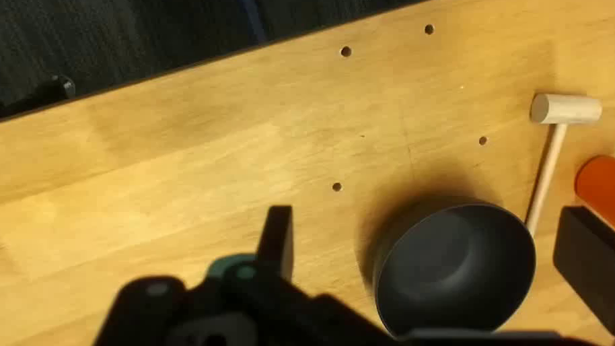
Q1. what is distance of the spot at pixel (33, 32) to the camera
A1. Looks like 121.6cm.

Q2. Between the bowl at (455, 263) and the spot at pixel (181, 136), what's closest to the camera?
A2. It's the spot at pixel (181, 136).

Q3. Between the spot at pixel (46, 139) and the spot at pixel (548, 144), which is further from where the shot was taken?
A3. Farther: the spot at pixel (548, 144)

Q4. Estimate the real-world distance between the cup at (609, 188) and the spot at pixel (33, 32).
A4. Roughly 125.4cm in a straight line.

Q5. Let me know the depth of the cup at (609, 188).
A5. It's 49.6cm away.

Q6. Depth estimate for the spot at pixel (487, 4), please.
A6. It's 45.5cm away.

